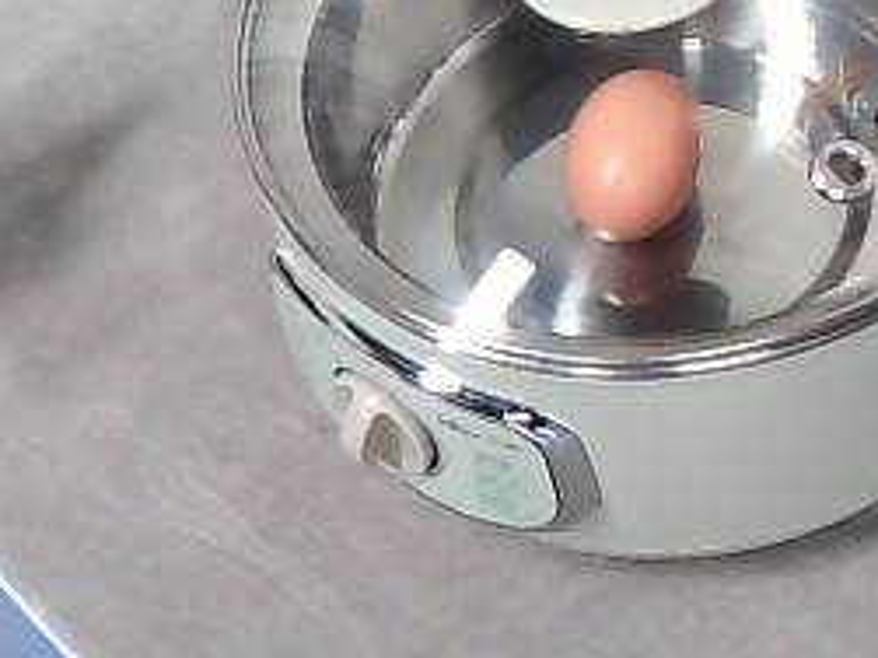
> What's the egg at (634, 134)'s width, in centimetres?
My estimate is 4.0 centimetres.
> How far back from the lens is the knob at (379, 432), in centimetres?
Estimated at 45.7 centimetres.
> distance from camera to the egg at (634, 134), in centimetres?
I'd estimate 48.2 centimetres.
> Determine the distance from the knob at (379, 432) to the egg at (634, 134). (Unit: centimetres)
Around 12.3 centimetres, point to point.
